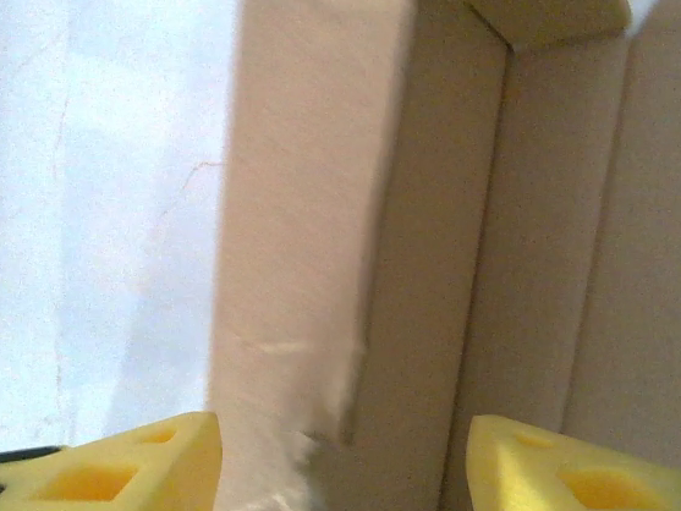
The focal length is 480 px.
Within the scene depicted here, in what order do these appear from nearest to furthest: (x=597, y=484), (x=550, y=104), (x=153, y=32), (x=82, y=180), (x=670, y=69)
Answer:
(x=597, y=484), (x=670, y=69), (x=550, y=104), (x=153, y=32), (x=82, y=180)

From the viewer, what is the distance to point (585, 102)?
0.694 ft

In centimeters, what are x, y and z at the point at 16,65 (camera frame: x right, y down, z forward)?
(-36.1, -21.2, 53.2)

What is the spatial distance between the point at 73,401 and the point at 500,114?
0.471 m

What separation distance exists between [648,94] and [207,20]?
11.47 inches

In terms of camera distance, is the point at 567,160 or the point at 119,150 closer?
the point at 567,160

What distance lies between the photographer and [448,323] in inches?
8.47

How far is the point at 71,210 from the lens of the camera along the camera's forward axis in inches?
18.38

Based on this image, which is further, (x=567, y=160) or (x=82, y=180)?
(x=82, y=180)

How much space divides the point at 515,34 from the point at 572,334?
0.132 metres

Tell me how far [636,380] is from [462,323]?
0.076m

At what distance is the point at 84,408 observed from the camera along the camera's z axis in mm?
460

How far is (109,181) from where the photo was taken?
0.428 m

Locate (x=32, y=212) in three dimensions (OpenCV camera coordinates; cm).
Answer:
(-33.5, -4.7, 51.7)

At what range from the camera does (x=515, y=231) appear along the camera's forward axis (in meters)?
0.229

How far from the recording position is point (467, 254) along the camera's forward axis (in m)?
0.222

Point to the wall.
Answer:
[316, 214]

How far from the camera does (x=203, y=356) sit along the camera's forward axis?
359 millimetres
